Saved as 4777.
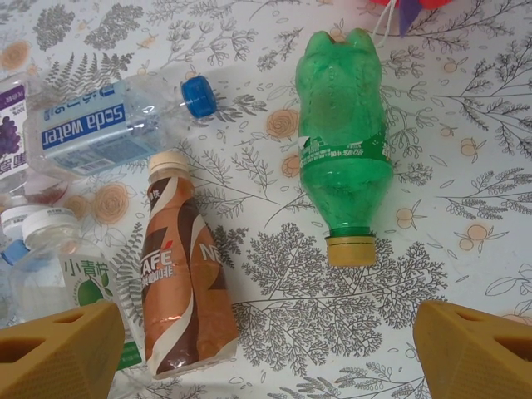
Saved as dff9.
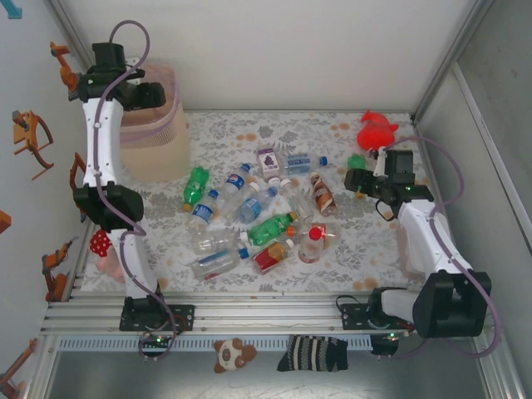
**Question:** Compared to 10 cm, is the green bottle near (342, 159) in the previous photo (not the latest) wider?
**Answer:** no

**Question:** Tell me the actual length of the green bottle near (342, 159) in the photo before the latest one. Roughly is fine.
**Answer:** That's around 15 cm.

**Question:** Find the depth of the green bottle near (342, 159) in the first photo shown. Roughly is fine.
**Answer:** Maybe 20 cm.

